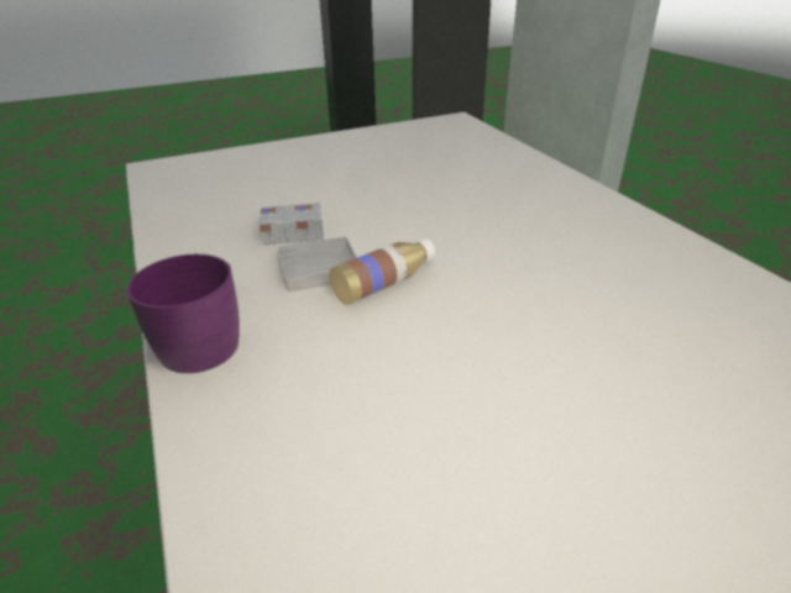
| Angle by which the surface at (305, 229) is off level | 90° |
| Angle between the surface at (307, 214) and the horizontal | 1° |
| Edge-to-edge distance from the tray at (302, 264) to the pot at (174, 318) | 9cm |
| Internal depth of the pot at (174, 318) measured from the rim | 9cm |
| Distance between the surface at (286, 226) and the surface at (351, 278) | 20cm |
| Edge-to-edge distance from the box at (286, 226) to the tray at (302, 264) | 4cm |
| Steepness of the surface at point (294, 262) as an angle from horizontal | 2° |
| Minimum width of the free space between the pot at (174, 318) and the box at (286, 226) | 19cm |
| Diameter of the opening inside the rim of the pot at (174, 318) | 10cm |
